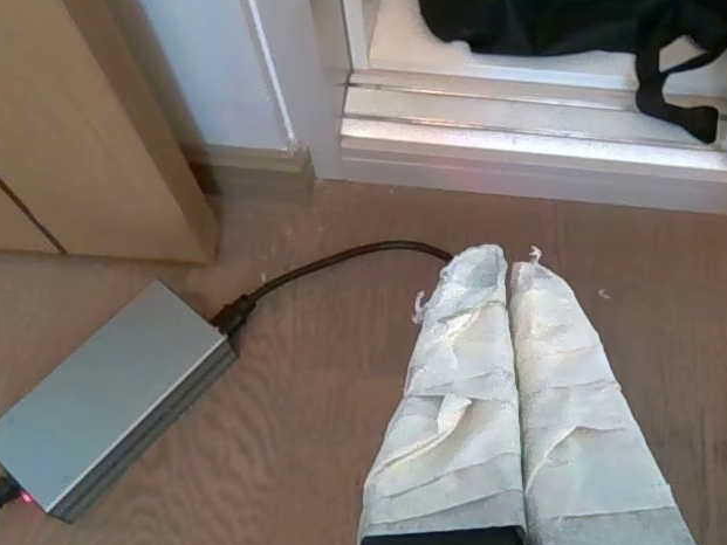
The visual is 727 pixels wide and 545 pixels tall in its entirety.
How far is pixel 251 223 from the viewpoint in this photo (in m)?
0.87

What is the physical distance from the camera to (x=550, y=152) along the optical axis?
2.596ft

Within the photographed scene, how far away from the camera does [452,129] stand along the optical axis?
0.81 metres

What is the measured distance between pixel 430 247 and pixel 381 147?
120 millimetres

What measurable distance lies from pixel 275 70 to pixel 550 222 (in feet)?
1.11

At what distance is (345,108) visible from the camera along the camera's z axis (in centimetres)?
83.9

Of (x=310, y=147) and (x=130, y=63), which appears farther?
(x=310, y=147)

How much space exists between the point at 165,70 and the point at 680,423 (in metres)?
0.60

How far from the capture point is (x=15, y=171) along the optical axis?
68.7cm

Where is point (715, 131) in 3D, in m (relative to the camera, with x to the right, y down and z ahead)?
(0.375, -0.149, 0.776)

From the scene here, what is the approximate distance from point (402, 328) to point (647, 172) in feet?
1.02

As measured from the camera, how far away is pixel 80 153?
25.69 inches

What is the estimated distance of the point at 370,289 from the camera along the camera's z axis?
2.671 ft

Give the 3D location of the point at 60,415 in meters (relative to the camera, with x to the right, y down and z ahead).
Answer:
(-0.278, 0.134, 0.720)

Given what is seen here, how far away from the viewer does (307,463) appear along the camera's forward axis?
731 millimetres

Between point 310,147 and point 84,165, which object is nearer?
point 84,165

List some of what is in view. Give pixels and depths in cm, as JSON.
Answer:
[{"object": "track", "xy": [496, 107], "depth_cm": 82.2}, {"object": "grey power brick", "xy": [105, 397], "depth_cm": 72.4}]
